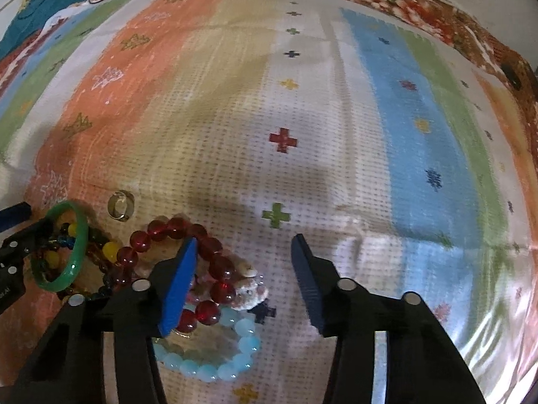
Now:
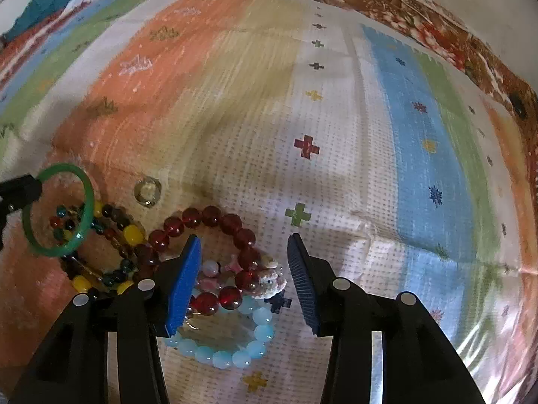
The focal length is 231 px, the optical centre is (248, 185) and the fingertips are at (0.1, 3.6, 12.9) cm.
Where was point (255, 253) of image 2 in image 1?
[227, 262]
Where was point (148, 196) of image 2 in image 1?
[122, 209]
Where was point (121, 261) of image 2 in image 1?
[102, 276]
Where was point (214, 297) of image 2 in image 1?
[190, 313]
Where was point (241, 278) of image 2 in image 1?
[216, 290]
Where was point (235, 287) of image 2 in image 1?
[211, 300]
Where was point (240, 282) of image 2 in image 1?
[216, 295]
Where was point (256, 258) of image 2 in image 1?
[230, 268]
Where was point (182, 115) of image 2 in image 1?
[152, 122]
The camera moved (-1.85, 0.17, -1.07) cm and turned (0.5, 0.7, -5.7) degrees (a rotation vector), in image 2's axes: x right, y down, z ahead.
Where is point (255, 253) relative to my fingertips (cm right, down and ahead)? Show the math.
Same point in image 1: (227, 262)
Lens distortion: small
Corrected for the turn = (227, 262) rotated by (-0.5, -0.7, 5.7) degrees = (216, 262)
Shift in x = 216 - 255 = -39 px
Pixels from centre = 216 - 248 = -32 px
Depth = (focal length × move right - pixels from centre × move ahead) / shift = (231 × (-1.85) - (-32) × (-1.07)) / (-39) = (-427.35 - 34.24) / (-39) = -461.59 / (-39) = 11.8 cm
Right of the camera = (x - centre x) × depth / focal length = (255 - 248) × 11.8 / 231 = 0.4 cm
Down from the camera = (y - centre y) × depth / focal length = (253 - 185) × 11.8 / 231 = 3.5 cm
Offset = (right, down, depth) - fingertips = (0.4, 3.5, 11.8) - (0.1, 3.6, 12.9) = (0.3, -0.1, -1.1) cm
Is that point where the fingertips would close? yes
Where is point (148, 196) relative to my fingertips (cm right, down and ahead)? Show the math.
Same point in image 1: (122, 209)
Lens distortion: too large to triangulate
Depth by eye ≈ 14.5 cm
Right of the camera ≈ -6.7 cm
Down from the camera ≈ 0.7 cm
Offset = (right, down, depth) - fingertips = (-6.7, 0.7, 14.5) - (0.1, 3.6, 12.9) = (-6.8, -2.9, 1.6) cm
Is that point where the fingertips would close? no
